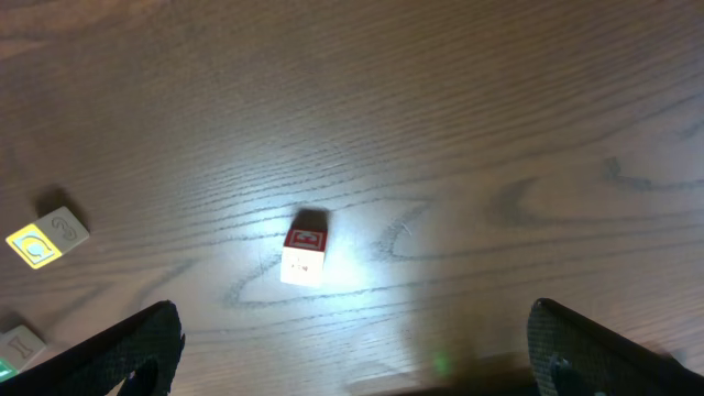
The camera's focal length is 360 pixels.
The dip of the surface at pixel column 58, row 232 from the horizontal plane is 88 deg.
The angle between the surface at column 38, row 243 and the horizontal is 2 deg.
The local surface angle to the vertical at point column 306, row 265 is 87 deg.
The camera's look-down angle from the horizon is 67 deg.
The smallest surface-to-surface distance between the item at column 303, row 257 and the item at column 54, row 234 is 16 centimeters.
